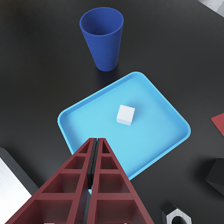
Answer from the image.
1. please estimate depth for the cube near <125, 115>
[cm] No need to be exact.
~19 cm
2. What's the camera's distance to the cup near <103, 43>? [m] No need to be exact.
~0.19 m
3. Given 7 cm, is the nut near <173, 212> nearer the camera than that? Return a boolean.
False
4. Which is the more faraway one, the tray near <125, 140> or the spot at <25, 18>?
The spot at <25, 18>
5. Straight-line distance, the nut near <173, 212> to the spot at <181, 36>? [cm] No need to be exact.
~37 cm
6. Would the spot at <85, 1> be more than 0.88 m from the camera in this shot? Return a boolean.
False
